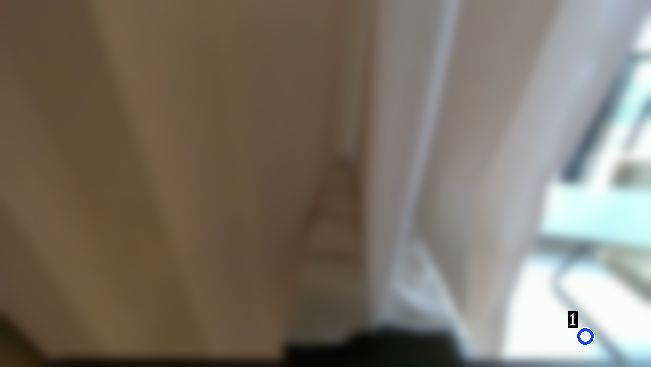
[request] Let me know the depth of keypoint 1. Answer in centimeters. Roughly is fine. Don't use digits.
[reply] one hundred twenty-six centimetres
